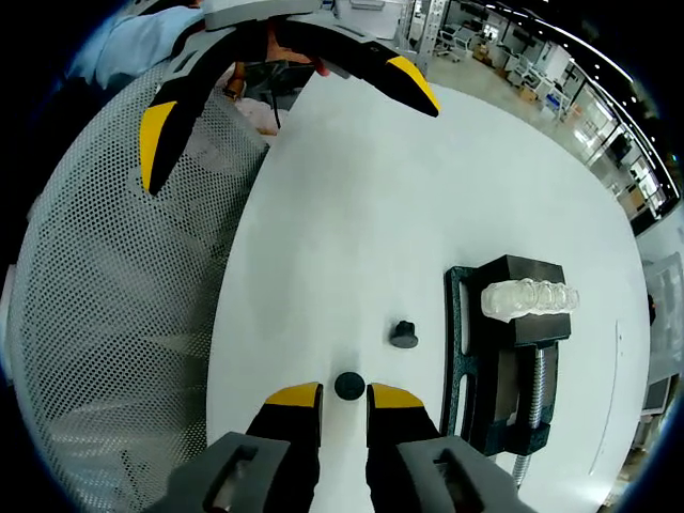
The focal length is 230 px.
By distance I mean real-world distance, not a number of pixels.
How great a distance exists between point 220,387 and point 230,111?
24.5 centimetres

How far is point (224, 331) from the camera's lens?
5.62 inches

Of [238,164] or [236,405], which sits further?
[238,164]

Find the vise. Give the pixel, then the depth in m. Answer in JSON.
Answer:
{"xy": [497, 363], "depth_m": 0.120}

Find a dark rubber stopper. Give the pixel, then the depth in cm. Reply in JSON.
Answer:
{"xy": [348, 386], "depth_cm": 12.3}

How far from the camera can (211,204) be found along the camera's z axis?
16.8 cm

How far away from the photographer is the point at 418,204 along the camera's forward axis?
0.609 ft

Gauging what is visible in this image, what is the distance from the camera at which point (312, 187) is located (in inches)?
7.35

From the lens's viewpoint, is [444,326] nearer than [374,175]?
Yes

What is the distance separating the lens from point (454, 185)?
198 millimetres

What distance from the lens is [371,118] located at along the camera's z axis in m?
0.23

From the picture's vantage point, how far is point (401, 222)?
0.584 feet

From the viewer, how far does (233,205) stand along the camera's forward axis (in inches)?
7.41

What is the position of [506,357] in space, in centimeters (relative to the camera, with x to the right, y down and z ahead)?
(11.3, 6.0, 12.0)

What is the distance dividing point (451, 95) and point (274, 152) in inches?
13.53

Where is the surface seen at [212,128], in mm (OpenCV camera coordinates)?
(-123, -132, 150)

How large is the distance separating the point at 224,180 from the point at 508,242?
0.28 m

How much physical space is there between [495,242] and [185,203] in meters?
0.28

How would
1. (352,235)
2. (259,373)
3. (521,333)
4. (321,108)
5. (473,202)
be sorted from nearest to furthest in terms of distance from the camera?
(521,333) < (259,373) < (352,235) < (473,202) < (321,108)
